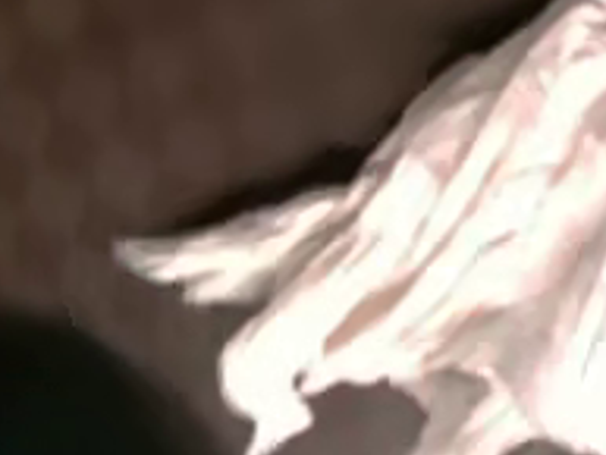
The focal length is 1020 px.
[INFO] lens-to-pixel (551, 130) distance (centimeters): 16.3
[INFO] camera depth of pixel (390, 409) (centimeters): 20.7
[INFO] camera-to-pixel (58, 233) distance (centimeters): 22.6
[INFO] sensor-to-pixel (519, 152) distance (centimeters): 16.7
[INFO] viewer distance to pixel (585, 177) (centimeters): 16.1
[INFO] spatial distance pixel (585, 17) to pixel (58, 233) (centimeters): 12.3
